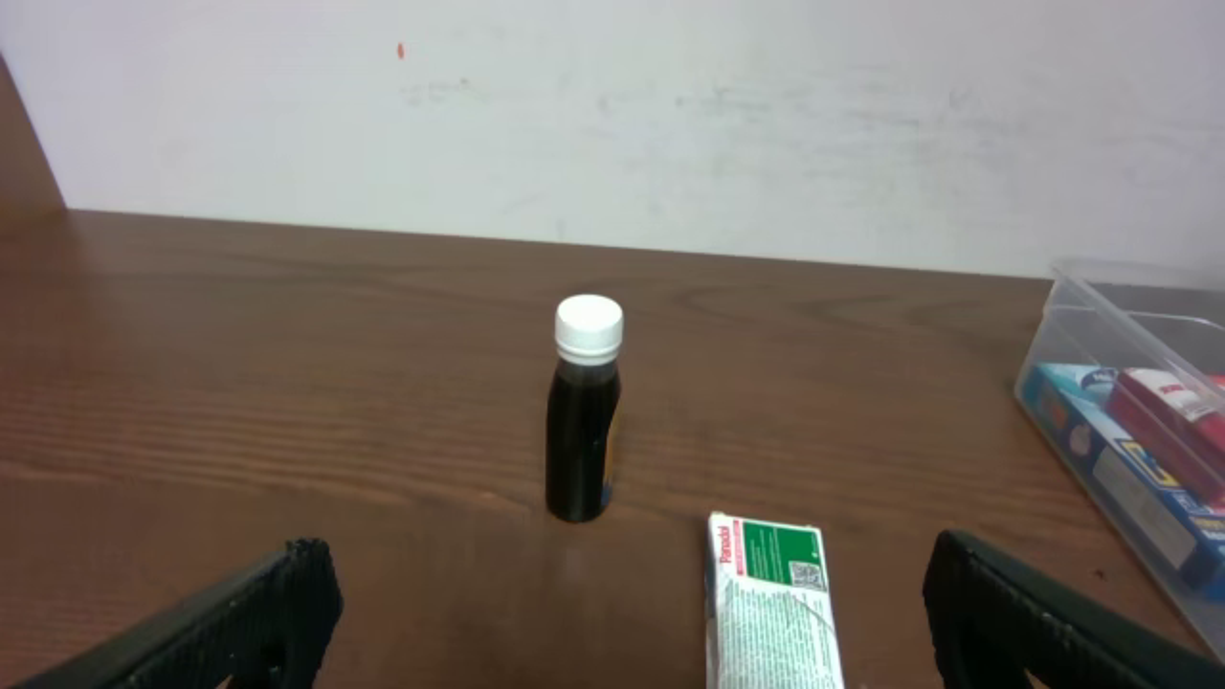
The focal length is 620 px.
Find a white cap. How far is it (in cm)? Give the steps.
Location: (588, 312)
Endpoints: (588, 295), (588, 364)
Apparent size = 364 - 295 = 69 px
Physical size: about 3.1 cm
Depth = focal length * physical size / apparent size = 620 * 3.1 / 69 = 27.9 cm
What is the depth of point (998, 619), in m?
0.077
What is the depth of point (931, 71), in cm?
52.4
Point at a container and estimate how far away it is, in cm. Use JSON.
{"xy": [1120, 395], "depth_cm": 34.4}
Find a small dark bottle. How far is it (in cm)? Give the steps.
Location: (584, 395)
Endpoints: (548, 405), (616, 411)
Apparent size = sqrt((616 - 548)^2 + (411 - 405)^2) = 68 px
Physical size: about 3.2 cm
Depth = focal length * physical size / apparent size = 620 * 3.2 / 68 = 29.2 cm
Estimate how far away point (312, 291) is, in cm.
51.3
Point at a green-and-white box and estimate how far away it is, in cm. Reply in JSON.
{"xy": [772, 640], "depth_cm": 23.3}
